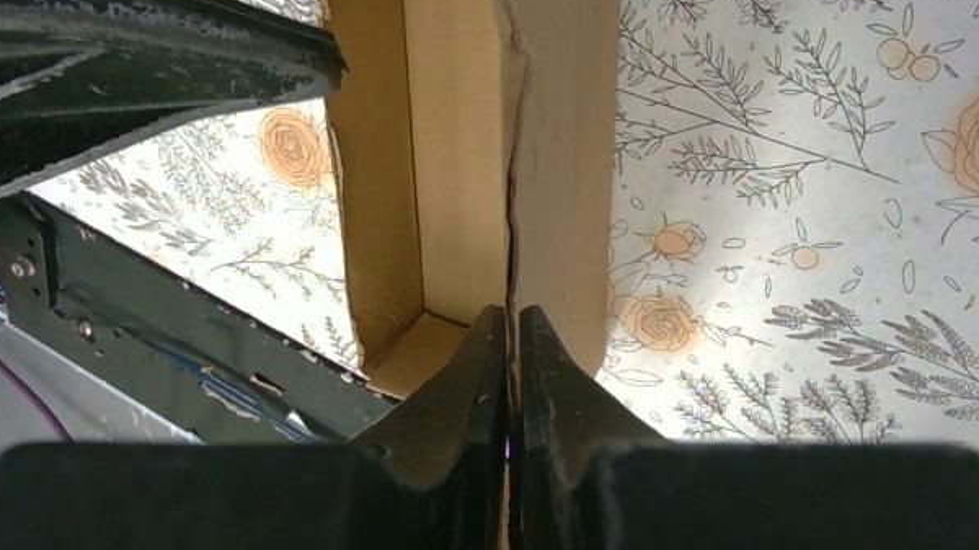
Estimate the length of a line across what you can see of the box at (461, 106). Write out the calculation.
True size ~ 10.8 cm
Endpoints: (330, 122), (614, 88)
Size in pixels = sqrt((614 - 330)**2 + (122 - 88)**2) = 286 px
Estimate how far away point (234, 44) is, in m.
0.112
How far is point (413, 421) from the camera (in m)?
0.083
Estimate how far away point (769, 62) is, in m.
0.238
